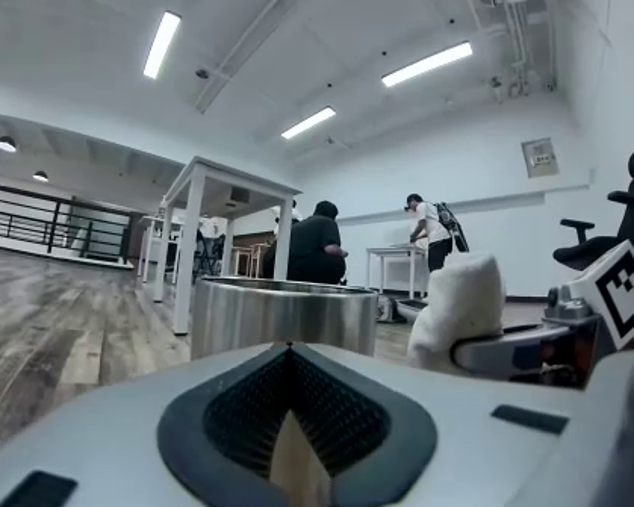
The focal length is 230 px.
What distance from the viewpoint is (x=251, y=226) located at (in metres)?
6.421

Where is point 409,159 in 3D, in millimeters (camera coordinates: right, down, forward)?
(1698, -1663, 3857)

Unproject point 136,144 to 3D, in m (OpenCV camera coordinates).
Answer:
(-3.133, -1.910, 3.021)

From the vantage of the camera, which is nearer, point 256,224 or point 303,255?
point 303,255

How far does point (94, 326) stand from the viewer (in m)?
0.649

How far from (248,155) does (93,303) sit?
4.630 meters

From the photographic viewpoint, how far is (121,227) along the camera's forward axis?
356.2 centimetres

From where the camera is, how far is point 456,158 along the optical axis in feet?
10.910

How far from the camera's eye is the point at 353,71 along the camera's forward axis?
302.7 centimetres

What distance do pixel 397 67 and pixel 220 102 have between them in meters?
3.254

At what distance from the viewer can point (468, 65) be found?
2.436 meters

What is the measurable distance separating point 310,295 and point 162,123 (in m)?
4.915

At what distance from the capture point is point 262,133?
4722 millimetres

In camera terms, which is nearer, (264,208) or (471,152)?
(264,208)

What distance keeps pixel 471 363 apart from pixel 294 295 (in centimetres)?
16.4

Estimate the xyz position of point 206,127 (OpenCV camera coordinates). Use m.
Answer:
(-2.244, -2.611, 3.980)

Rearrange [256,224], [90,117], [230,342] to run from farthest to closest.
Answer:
[256,224] → [90,117] → [230,342]

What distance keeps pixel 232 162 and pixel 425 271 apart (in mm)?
4337

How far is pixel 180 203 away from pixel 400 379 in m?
1.795

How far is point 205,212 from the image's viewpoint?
1.482 m

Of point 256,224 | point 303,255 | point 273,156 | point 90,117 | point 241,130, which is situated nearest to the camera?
point 303,255

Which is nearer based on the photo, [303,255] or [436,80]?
[303,255]

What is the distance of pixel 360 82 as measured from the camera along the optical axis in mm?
3209
